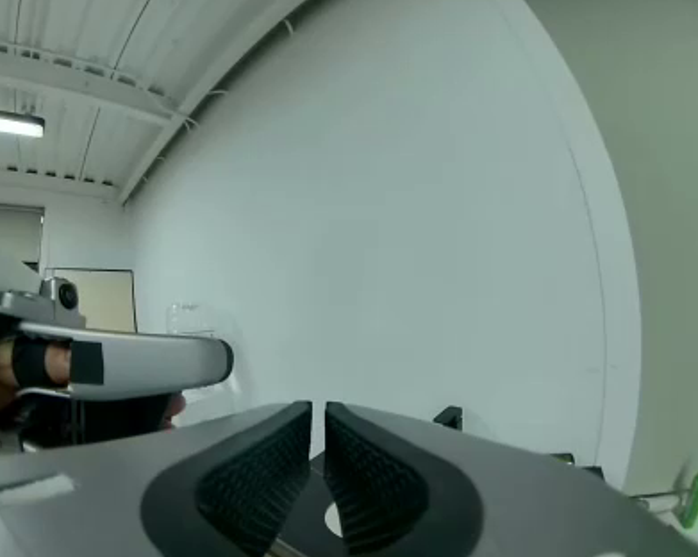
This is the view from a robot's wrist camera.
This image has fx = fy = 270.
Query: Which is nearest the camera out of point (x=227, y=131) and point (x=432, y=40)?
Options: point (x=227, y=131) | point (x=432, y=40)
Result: point (x=432, y=40)
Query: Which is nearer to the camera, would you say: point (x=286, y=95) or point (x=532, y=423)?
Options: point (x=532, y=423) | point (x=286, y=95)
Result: point (x=532, y=423)
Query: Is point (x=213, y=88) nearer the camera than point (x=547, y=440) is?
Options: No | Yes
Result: No
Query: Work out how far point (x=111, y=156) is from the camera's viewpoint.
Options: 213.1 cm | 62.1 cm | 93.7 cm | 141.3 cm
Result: 213.1 cm
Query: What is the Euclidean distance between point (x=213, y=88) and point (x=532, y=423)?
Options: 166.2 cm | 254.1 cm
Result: 254.1 cm
